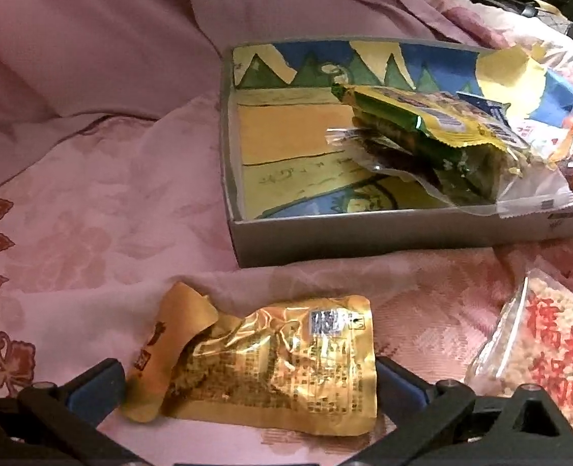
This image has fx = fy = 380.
Measure how far pixel 93,326 and pixel 74,416 are from each other. Use inches. -> 3.4 inches
How far apart are pixel 413,281 and pixel 12,211 in real space, point to point? Use inches. -> 10.5 inches
What is the depth value of pixel 12,211? Use inches. -> 8.7 inches
